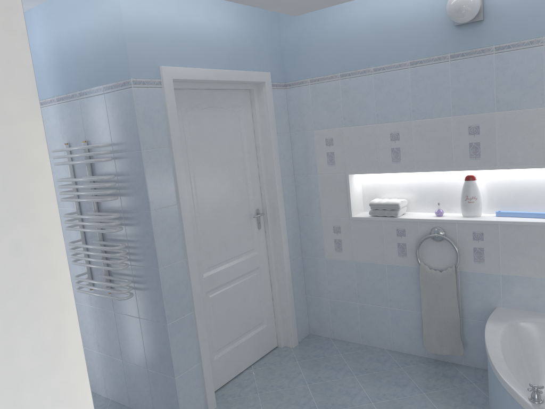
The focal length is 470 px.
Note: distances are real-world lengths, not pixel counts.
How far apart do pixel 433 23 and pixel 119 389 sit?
310 centimetres

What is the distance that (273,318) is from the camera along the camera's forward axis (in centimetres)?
372

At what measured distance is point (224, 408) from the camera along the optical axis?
2989 mm

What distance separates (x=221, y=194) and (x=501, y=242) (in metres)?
1.81

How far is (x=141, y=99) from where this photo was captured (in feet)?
8.37

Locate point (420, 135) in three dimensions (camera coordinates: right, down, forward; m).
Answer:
(0.97, -0.45, 3.08)

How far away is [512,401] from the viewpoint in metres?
2.15

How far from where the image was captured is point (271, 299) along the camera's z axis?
369 centimetres

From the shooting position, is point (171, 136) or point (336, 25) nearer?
point (171, 136)

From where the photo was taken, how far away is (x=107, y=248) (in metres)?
2.68

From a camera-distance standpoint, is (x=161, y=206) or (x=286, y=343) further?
(x=286, y=343)

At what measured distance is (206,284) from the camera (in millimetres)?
3114

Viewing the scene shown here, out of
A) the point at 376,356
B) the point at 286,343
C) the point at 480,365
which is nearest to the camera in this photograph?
the point at 480,365

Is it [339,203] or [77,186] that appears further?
[339,203]

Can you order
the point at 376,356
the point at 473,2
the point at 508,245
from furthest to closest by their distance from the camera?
1. the point at 376,356
2. the point at 508,245
3. the point at 473,2

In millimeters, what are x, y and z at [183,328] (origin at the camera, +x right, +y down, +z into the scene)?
(-530, 739, 2805)

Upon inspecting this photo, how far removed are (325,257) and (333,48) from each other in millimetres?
1564

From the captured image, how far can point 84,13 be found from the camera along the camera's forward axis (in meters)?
2.62

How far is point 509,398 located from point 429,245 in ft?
3.88

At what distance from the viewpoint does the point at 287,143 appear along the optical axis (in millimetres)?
3650

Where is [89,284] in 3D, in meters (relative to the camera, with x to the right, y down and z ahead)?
(-1.19, 0.52, 3.07)

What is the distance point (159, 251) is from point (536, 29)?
2423mm

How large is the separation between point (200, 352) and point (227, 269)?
607mm
